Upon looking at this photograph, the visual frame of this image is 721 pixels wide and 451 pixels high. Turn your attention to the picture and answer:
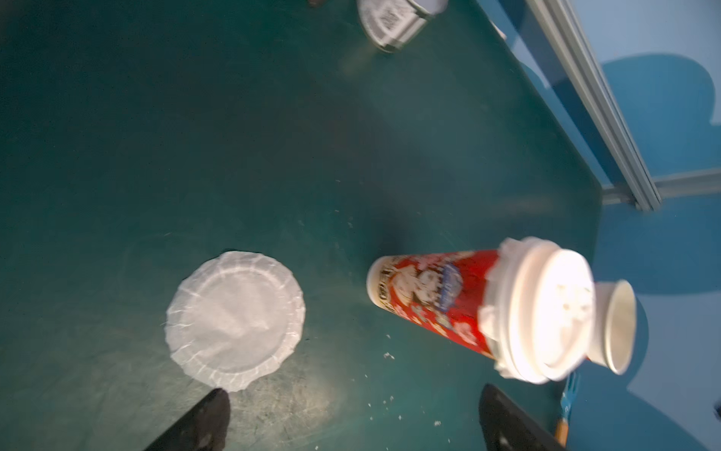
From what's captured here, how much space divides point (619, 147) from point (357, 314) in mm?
663

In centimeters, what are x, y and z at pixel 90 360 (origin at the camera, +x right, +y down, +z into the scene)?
(-19.1, 8.9, 16.9)

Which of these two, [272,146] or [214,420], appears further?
[272,146]

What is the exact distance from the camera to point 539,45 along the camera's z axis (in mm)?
457

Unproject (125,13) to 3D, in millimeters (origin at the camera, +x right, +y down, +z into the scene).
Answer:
(-171, -144, 192)

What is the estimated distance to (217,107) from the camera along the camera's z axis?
0.220m

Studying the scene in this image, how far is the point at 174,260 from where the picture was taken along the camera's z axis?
0.198 meters

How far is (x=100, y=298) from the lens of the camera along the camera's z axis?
0.569 feet

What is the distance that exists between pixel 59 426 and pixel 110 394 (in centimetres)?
3.0

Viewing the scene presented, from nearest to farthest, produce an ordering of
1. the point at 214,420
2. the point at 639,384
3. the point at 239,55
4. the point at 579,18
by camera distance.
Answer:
1. the point at 214,420
2. the point at 239,55
3. the point at 579,18
4. the point at 639,384

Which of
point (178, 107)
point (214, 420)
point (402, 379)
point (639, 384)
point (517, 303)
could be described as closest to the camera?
point (214, 420)

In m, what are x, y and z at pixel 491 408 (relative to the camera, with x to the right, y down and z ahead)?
(0.042, 0.055, 0.080)

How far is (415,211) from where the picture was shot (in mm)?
337

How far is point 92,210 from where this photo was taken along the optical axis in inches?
6.87

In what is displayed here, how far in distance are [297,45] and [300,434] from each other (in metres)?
0.364

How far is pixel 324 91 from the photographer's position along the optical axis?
27.4 cm

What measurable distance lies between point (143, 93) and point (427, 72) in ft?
1.030

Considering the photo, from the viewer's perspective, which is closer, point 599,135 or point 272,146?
point 272,146

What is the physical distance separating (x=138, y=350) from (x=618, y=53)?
748 millimetres

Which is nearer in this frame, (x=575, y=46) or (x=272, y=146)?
(x=272, y=146)

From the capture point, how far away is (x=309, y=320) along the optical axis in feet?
0.835

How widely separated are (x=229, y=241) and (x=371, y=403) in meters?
0.236

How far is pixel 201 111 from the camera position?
0.213 metres
